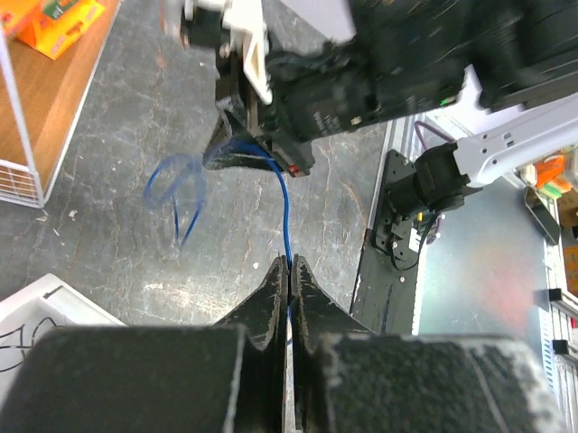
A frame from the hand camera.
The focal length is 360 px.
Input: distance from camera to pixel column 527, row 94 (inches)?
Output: approx. 7.6 in
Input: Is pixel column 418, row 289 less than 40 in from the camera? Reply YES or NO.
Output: YES
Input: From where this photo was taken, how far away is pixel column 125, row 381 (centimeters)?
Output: approx. 3.1 cm
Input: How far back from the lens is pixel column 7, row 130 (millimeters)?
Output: approx. 331 mm
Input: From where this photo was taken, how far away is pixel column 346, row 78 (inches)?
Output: approx. 8.2 in
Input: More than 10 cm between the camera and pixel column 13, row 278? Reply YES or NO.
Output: YES
